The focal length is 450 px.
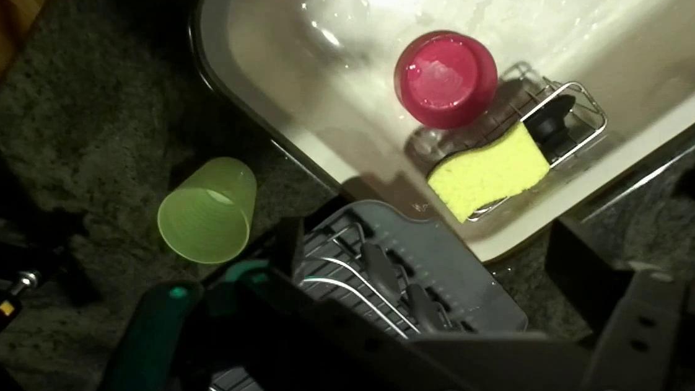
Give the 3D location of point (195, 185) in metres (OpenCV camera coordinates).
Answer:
(-0.123, -0.008, 0.365)

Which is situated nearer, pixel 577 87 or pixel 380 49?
pixel 577 87

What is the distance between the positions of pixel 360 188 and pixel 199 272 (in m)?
0.202

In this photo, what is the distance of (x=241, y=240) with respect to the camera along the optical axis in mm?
379

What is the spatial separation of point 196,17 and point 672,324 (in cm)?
38.8

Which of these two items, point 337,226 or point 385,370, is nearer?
point 385,370

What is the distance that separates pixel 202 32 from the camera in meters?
0.391

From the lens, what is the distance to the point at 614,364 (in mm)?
79

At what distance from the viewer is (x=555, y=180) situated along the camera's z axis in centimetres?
50.1

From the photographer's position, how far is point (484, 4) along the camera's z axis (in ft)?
1.871

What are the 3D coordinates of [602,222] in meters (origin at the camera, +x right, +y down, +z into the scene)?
(0.254, 0.027, 0.461)

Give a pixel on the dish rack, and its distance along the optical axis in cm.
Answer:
[464,275], 46.5 cm

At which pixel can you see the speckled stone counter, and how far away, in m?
(105, 105), 0.412 m

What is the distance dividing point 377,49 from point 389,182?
186 millimetres

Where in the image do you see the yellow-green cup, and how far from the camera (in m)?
(208,211), 0.378 m

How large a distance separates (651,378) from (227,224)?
34.1cm

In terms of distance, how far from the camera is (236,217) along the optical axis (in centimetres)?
38.1

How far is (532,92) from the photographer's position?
604 mm

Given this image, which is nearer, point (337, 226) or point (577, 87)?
point (337, 226)

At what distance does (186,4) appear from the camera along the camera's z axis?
36.9 cm
